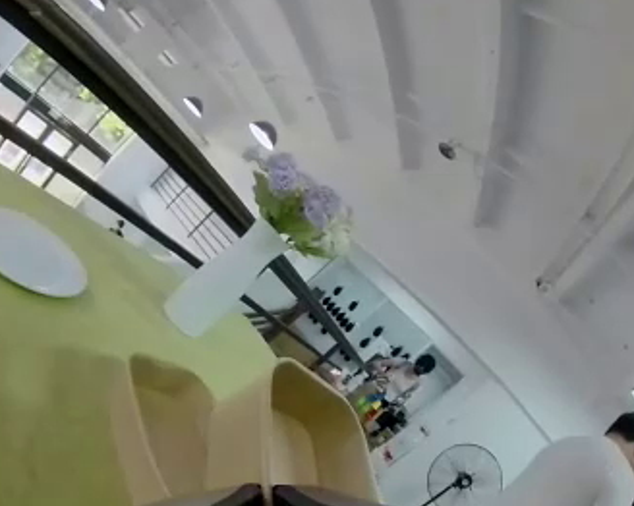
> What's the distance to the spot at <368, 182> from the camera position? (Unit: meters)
Approx. 5.001 m.
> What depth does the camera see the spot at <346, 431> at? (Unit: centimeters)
Approx. 16.3 cm.
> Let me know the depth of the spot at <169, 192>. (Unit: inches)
Approx. 211.8 in.
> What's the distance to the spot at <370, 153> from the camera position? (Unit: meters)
Approx. 5.075 m.
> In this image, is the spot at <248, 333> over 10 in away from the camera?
Yes.
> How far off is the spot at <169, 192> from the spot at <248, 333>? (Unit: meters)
Approx. 5.456 m.
